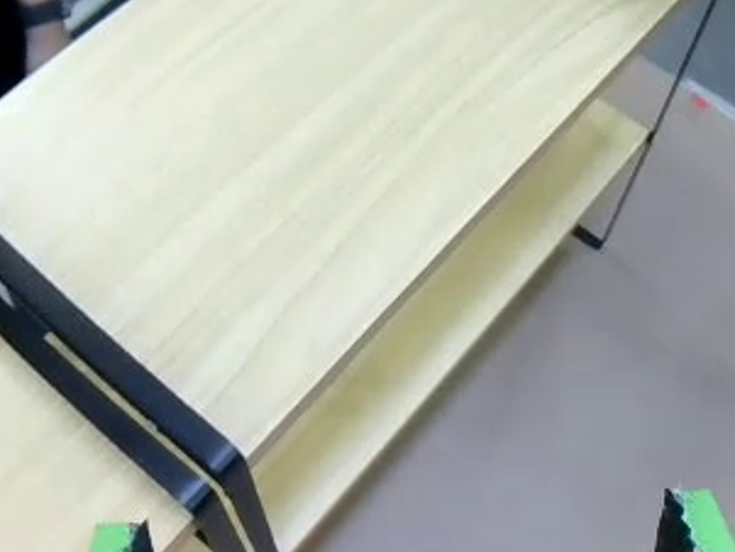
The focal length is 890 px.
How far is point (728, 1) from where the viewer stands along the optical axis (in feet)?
7.122

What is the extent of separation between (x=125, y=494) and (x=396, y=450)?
382 millimetres

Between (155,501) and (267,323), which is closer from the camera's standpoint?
(155,501)

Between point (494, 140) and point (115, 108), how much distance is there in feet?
0.540

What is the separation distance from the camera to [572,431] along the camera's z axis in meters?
0.665

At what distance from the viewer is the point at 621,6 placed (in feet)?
1.368

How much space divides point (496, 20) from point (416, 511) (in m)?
0.371

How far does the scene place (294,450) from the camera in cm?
48.6

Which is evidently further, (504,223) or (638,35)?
(504,223)

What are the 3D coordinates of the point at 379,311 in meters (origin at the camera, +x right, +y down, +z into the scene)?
(0.004, 0.013, 0.329)

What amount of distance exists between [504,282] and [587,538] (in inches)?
8.73

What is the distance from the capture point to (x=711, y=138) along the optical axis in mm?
812

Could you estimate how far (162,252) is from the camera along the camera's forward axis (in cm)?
33.8

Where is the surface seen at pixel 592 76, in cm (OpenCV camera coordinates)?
(10.3, -9.2, 39.2)

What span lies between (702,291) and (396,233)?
472mm

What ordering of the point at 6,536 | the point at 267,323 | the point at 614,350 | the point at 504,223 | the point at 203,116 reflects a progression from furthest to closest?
the point at 614,350 > the point at 504,223 > the point at 203,116 > the point at 267,323 > the point at 6,536

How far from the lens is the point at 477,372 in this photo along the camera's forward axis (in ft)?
2.253

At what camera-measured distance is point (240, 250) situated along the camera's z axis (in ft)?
1.116

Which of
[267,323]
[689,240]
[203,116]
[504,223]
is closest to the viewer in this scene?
[267,323]

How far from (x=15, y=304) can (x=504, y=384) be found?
1.468 feet

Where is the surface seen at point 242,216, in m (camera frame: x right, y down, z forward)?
(-0.049, -0.024, 0.348)

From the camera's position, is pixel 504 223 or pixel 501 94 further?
pixel 504 223

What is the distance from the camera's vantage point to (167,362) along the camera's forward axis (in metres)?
0.316
